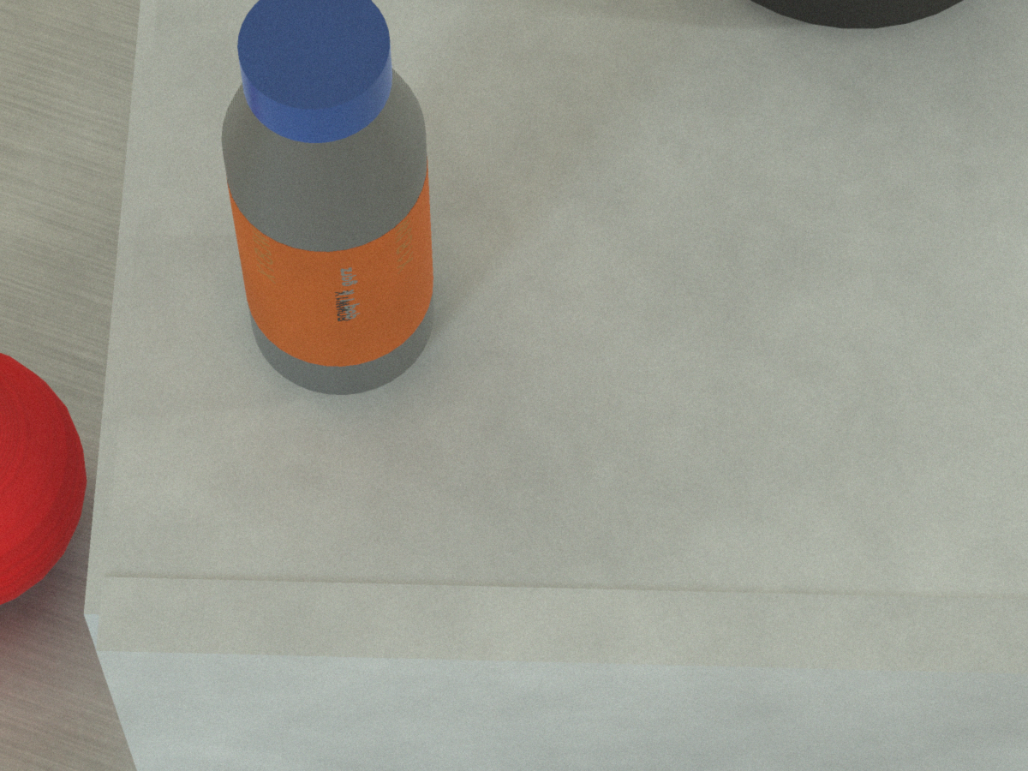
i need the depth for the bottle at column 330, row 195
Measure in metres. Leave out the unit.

0.620

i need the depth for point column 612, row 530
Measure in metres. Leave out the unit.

0.684

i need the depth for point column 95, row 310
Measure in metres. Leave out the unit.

0.959

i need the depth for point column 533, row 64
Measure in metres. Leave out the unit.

0.736

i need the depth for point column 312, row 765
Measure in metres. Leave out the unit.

0.738

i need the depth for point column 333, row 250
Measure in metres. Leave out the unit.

0.636

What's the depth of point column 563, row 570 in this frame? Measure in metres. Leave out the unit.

0.680

